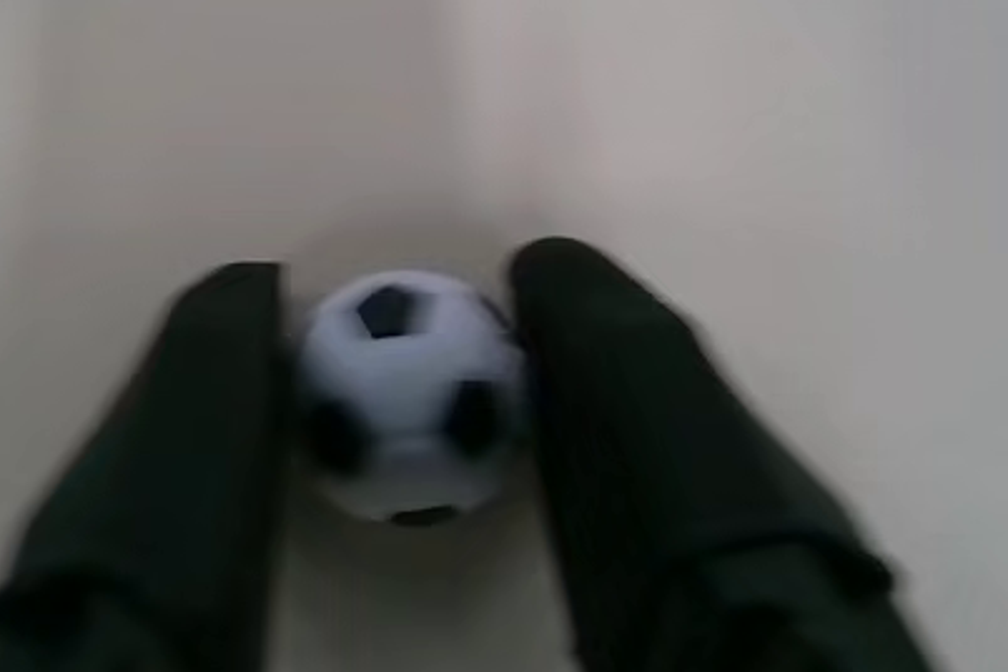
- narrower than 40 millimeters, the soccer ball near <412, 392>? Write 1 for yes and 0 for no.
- 1
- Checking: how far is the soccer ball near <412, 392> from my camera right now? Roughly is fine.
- 3 inches
